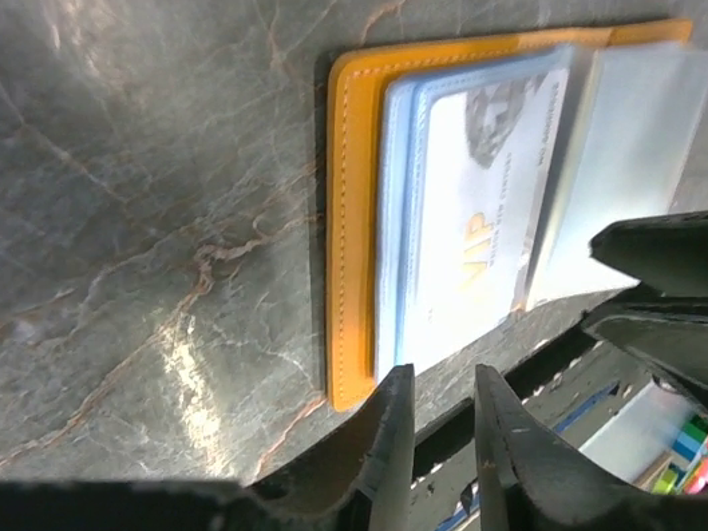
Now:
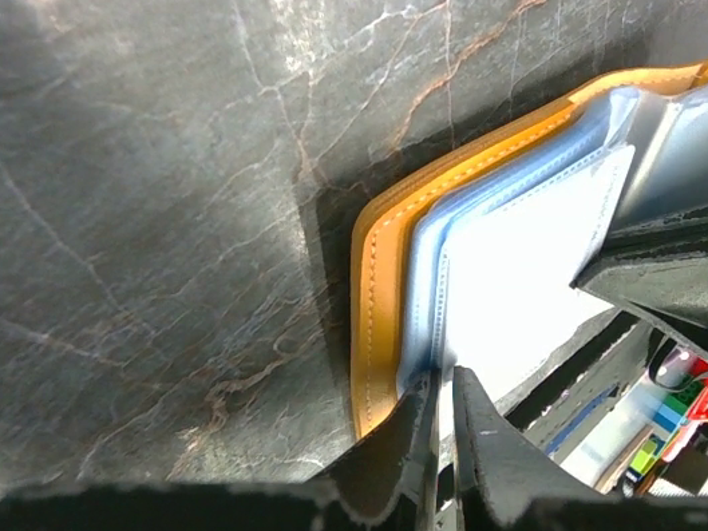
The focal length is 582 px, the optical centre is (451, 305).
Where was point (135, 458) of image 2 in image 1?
[134, 297]
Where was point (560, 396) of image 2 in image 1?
[552, 379]
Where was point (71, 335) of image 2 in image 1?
[84, 160]
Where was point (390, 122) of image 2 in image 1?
[348, 35]
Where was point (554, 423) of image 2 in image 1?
[551, 410]
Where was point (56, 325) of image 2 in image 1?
[74, 147]
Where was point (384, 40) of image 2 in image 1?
out of view
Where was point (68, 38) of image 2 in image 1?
out of view
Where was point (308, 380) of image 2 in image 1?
[285, 269]
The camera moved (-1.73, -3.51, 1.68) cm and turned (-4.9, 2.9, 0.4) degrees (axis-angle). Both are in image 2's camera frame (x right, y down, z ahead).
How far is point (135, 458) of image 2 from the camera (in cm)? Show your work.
Same point in image 1: (134, 297)
Lens distortion: small
Without the rotation = (134, 297) rotated by (4.9, -2.9, -0.4) degrees = (93, 248)
Disparity in y = 248 − 458 = -210 px
Pixels from centre = 248 − 305 = -57 px
Depth = (focal length × move down − pixels from centre × move ahead) ÷ disparity = (582 × (-3.51) − (-57) × 1.68) ÷ (-210) = (-2042.82 − (-95.76)) ÷ (-210) = -1947.06 ÷ (-210) = 9.3 cm
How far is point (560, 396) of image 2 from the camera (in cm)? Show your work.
Same point in image 1: (552, 379)
Lens distortion: small
Without the rotation = (552, 379) rotated by (4.9, -2.9, -0.4) degrees = (522, 328)
Disparity in y = 328 − 396 = -68 px
Pixels from centre = 328 − 305 = 23 px
Depth = (focal length × move down − pixels from centre × move ahead) ÷ disparity = (582 × (-3.51) − 23 × 1.68) ÷ (-68) = (-2042.82 − 38.64) ÷ (-68) = -2081.46 ÷ (-68) = 30.6 cm
